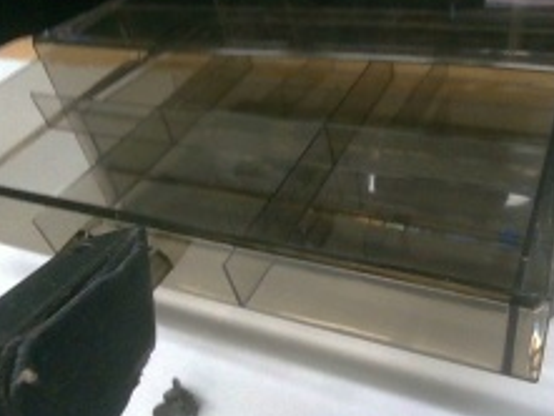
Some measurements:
A straight line from the screw at (174, 402) to the surface at (277, 121) would be eleven centimetres long.
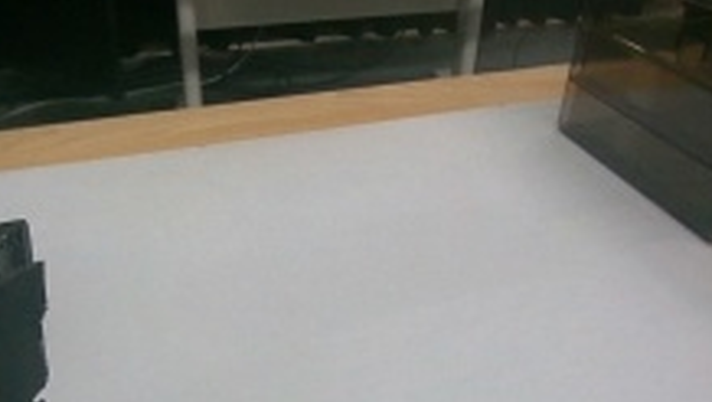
A straight line from the surface at (8, 151) to the surface at (324, 57) would be one hundred eighty-six centimetres long.
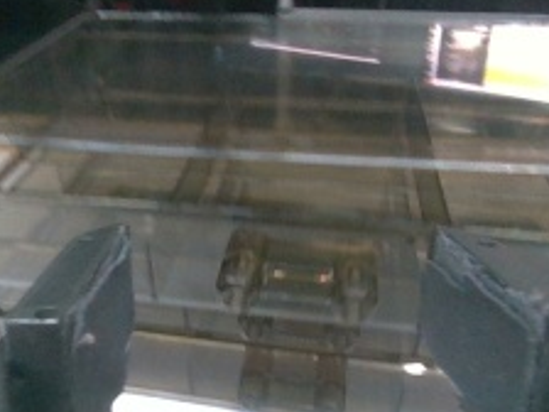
A straight line from the surface at (170, 356) to the surface at (427, 290) would be eleven centimetres long.
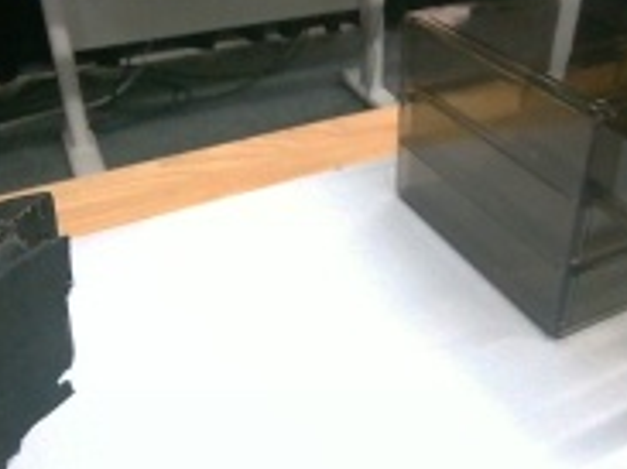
A straight line from the surface at (152, 80) to the surface at (166, 169) would be one hundred seventy centimetres long.
